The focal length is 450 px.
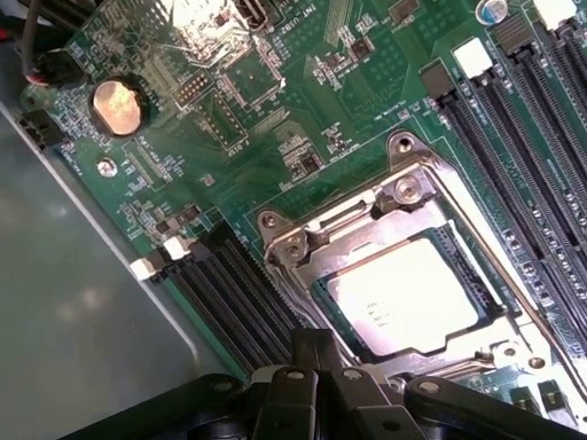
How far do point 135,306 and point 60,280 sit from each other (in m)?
0.03

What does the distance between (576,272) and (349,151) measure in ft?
0.27

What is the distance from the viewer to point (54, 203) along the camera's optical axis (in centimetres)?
17.3

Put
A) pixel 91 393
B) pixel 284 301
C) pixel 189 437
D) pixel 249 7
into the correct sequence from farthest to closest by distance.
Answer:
pixel 284 301
pixel 91 393
pixel 249 7
pixel 189 437

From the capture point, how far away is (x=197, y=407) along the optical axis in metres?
0.10

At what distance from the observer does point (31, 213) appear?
0.16 metres

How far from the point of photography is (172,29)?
0.487 feet

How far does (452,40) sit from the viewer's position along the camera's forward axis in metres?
0.13

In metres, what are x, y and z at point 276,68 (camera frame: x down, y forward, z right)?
(-0.049, 0.145, -0.005)

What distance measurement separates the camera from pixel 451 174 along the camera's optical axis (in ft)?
0.47

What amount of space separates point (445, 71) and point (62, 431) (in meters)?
0.15

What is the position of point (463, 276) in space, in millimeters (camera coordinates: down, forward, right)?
(19, 153, 57)

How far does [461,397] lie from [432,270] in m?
0.06

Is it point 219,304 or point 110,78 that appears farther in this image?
point 219,304

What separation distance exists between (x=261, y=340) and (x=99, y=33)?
135mm

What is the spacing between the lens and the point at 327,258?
0.16m

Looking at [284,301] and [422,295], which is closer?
[422,295]

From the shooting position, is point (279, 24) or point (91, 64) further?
point (91, 64)

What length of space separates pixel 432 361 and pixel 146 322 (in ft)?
0.37

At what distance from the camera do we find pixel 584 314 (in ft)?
0.50

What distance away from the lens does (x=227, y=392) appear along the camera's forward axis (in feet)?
0.33

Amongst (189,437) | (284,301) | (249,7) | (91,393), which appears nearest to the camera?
(189,437)

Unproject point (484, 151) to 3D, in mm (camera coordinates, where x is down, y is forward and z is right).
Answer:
(-21, 138, 58)
